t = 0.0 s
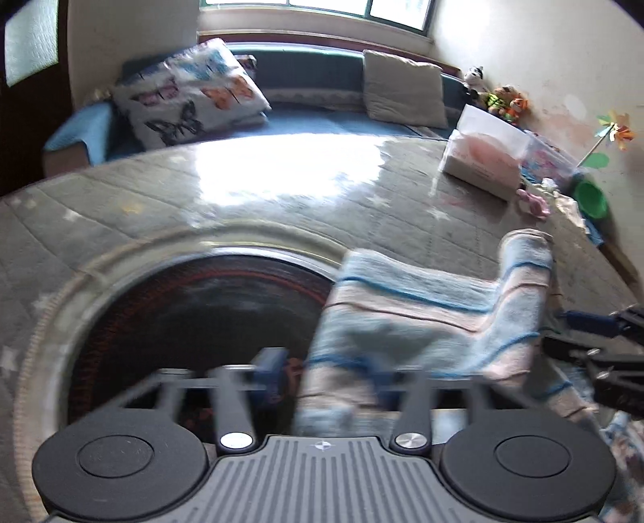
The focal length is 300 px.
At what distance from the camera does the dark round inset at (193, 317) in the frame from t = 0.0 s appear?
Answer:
The depth is 18.8 centimeters.
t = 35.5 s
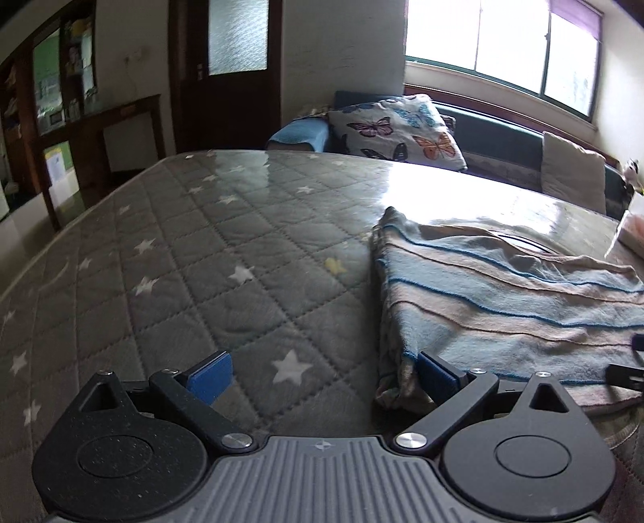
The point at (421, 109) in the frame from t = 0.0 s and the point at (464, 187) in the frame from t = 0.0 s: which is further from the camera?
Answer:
The point at (421, 109) in the frame from t = 0.0 s is farther.
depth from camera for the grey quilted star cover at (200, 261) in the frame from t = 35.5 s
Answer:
Its depth is about 25.3 centimeters.
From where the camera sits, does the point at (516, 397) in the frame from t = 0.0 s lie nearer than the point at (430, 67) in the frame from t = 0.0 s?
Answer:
yep
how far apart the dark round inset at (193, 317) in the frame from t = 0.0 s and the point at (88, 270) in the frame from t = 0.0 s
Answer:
About 11.1 centimeters, straight-line.
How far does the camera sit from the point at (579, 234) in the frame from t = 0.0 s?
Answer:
It's about 38.6 centimeters away.
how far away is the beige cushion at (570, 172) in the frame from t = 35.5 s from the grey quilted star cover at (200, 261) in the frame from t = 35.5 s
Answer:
I'd say 212.2 centimeters.
